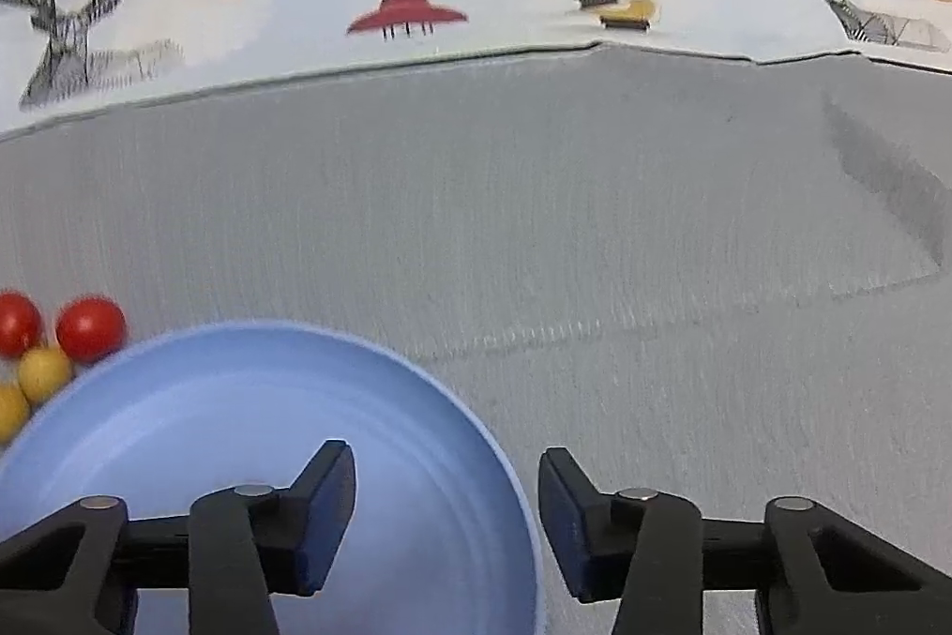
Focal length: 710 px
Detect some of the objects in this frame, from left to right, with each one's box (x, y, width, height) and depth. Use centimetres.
- small yellow fruit: [17, 346, 56, 59], 26.6 cm
- red cherry tomato: [55, 295, 72, 70], 27.9 cm

